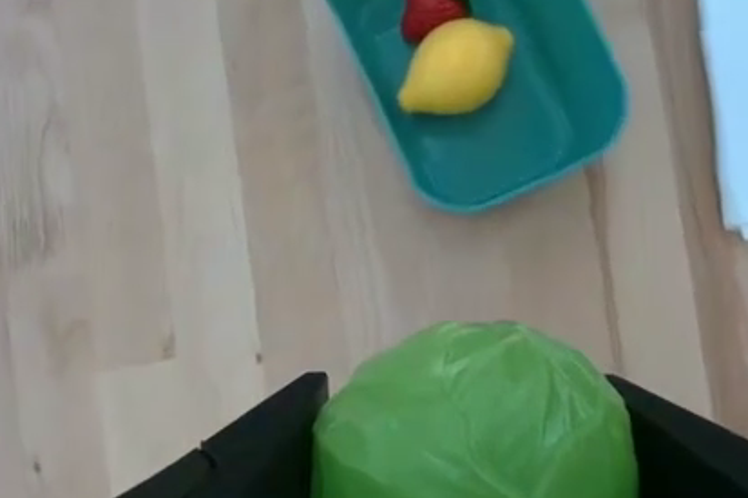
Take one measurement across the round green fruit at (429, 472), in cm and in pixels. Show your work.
Real span: about 4.5 cm
Endpoints: (312, 472), (638, 472)
Apparent span = 638 - 312 = 326 px
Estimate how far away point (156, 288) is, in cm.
32.0
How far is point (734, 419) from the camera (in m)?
0.304
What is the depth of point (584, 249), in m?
0.311
